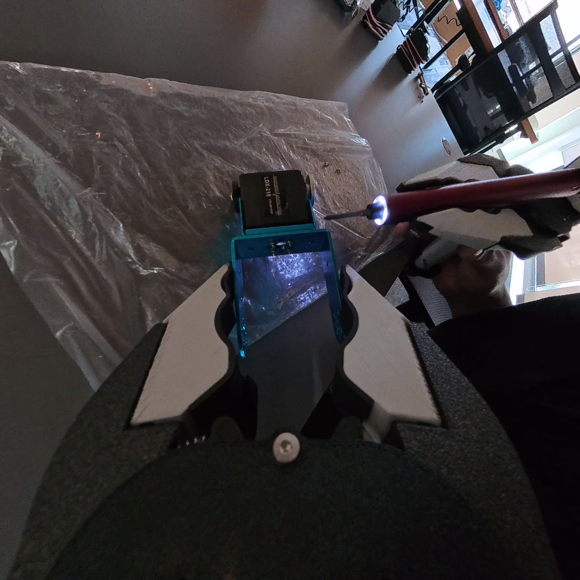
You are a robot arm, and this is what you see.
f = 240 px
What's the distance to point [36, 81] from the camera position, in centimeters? 11.8cm.
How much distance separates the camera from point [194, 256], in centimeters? 14.2cm.
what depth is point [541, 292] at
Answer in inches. 71.4in.
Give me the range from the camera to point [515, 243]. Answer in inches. 6.8in.
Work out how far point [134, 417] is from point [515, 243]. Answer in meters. 0.237m.
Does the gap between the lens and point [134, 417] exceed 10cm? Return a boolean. False
